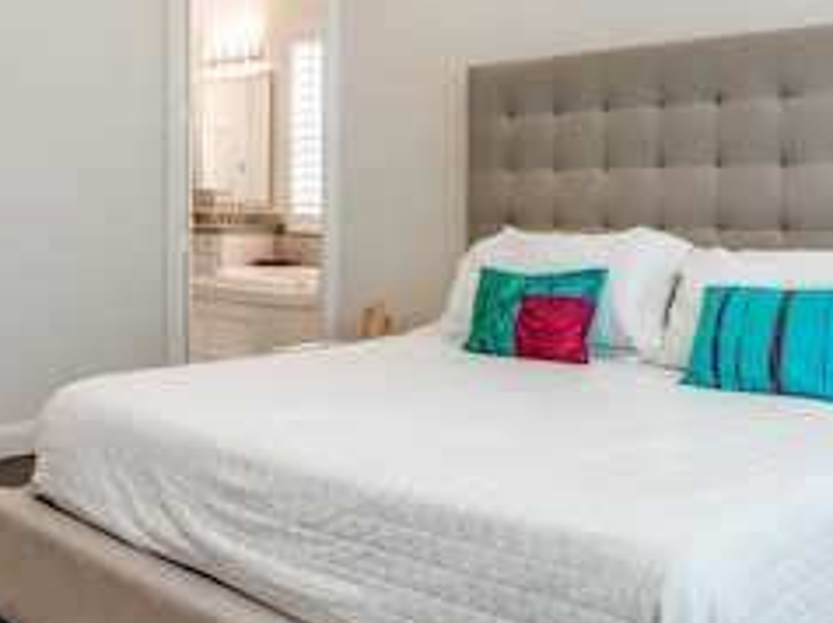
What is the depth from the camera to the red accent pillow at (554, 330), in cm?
315.8
